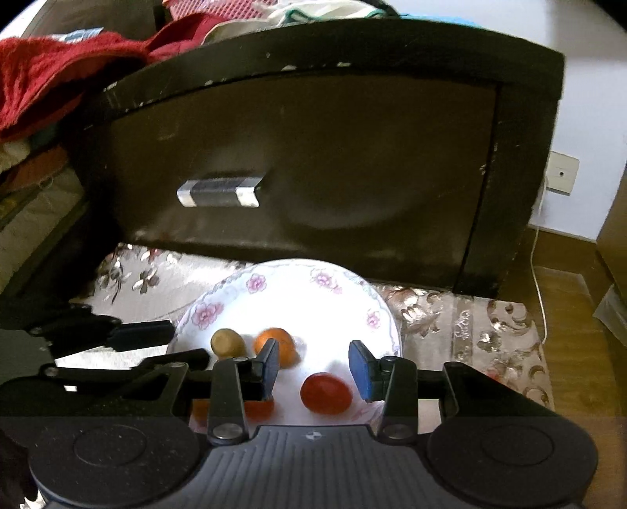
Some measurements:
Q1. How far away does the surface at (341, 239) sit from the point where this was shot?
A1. 25.8 centimetres

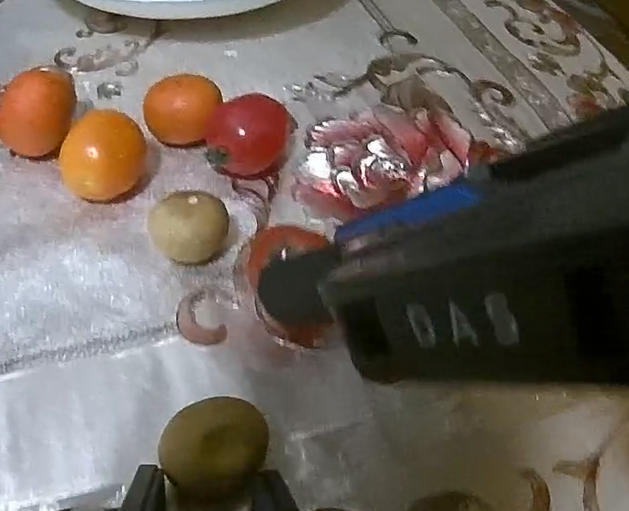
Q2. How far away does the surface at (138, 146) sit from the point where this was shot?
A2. 21.2 centimetres

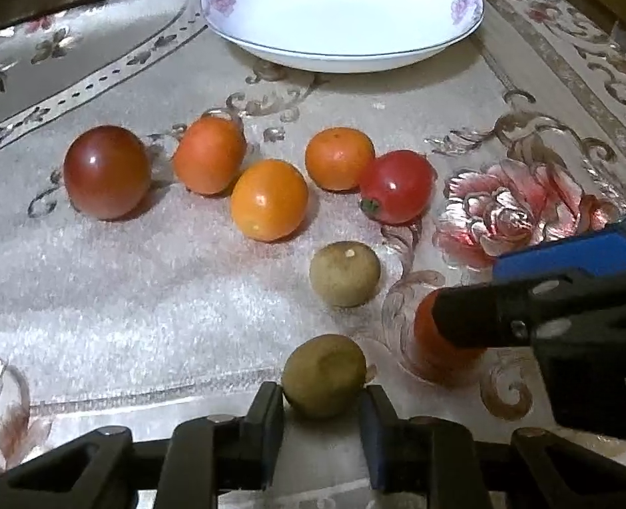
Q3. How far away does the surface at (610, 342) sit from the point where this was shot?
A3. 6.4 centimetres

